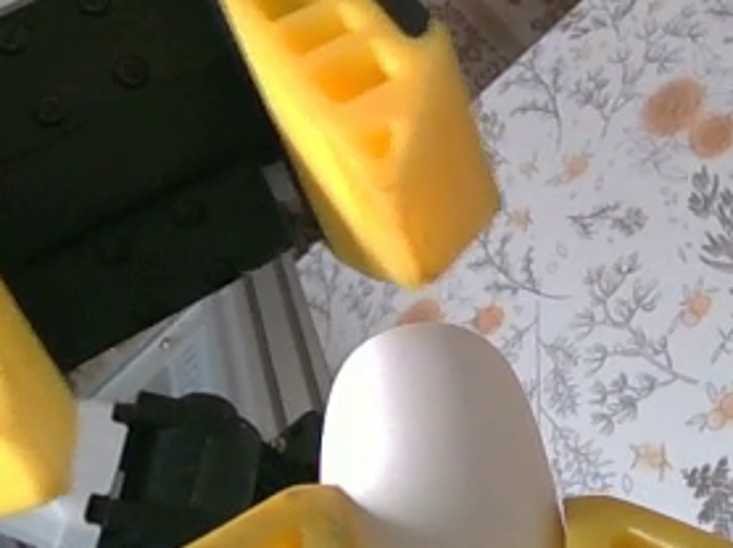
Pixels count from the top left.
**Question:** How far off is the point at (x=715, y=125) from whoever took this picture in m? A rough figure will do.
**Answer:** Approximately 0.55 metres

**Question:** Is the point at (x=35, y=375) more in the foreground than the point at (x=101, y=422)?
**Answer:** Yes

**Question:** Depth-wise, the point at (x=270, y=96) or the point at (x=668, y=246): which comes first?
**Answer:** The point at (x=270, y=96)

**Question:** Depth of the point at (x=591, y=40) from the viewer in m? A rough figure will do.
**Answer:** Approximately 0.66 metres

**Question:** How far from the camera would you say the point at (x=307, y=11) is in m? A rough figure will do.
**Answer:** Approximately 0.16 metres

